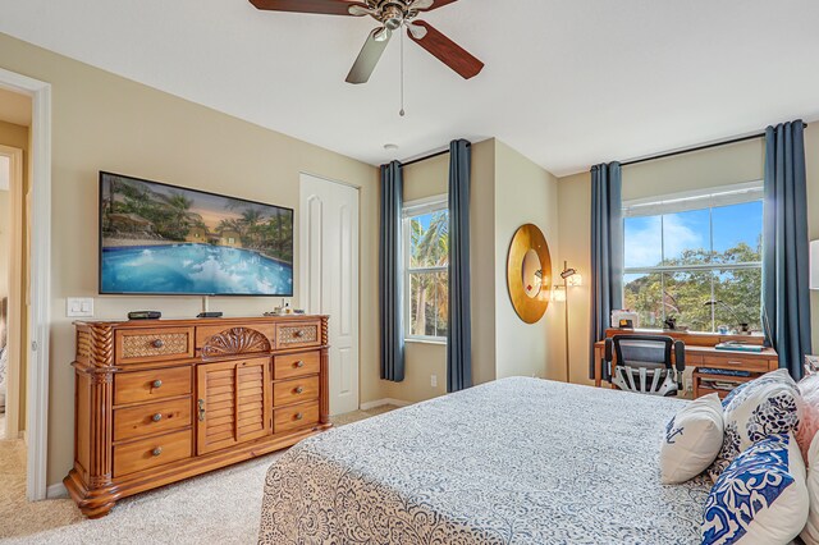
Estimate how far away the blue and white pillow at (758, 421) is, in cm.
127.1
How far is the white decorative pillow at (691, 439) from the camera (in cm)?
130.7
